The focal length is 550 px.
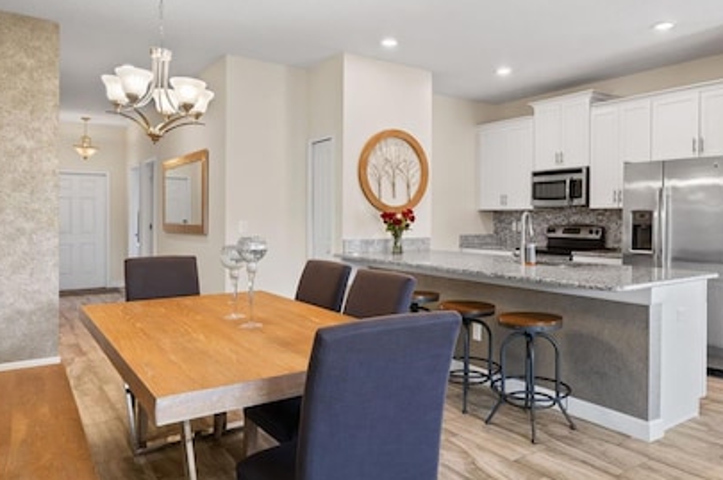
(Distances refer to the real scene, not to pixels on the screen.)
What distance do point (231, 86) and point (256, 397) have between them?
3993 millimetres

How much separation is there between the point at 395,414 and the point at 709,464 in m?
2.07

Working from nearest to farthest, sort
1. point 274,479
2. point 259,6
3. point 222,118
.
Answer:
point 274,479 < point 259,6 < point 222,118

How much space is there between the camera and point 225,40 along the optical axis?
4540 millimetres

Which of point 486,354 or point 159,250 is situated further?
point 159,250

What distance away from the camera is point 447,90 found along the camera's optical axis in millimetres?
6167

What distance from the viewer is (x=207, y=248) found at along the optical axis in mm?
5470

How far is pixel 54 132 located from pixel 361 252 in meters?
2.56

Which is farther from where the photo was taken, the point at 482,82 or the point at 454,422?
the point at 482,82

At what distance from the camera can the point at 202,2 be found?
373 centimetres

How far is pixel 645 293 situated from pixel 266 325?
1941 mm

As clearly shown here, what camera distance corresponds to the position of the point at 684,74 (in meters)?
4.82

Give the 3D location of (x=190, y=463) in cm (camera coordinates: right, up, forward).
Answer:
(-56, -73, 190)

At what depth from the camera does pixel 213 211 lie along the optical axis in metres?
5.35

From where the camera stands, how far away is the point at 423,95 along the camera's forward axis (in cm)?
537

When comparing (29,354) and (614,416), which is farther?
(29,354)

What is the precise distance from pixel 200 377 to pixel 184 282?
1.94 meters

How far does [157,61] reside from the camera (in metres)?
3.04

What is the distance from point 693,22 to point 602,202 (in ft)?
6.05

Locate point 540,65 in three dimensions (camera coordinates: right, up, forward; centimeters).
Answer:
(173, 169, 507)

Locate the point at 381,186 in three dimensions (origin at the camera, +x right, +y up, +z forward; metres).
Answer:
(0.19, 0.50, 5.06)

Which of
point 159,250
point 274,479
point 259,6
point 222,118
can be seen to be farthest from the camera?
point 159,250

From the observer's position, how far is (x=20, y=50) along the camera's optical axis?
4180 mm
